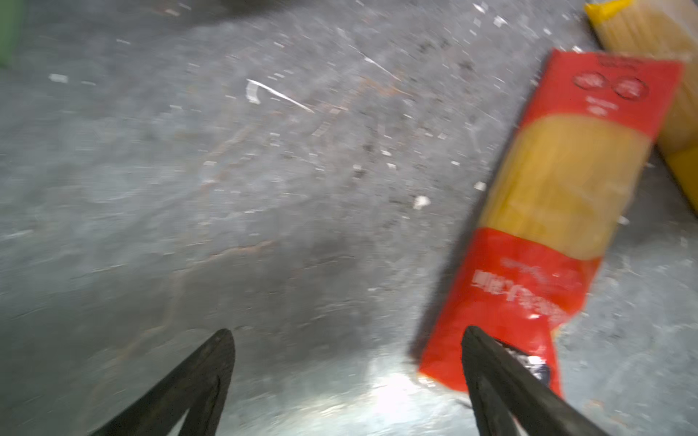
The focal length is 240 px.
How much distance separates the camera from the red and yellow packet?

About 186 mm

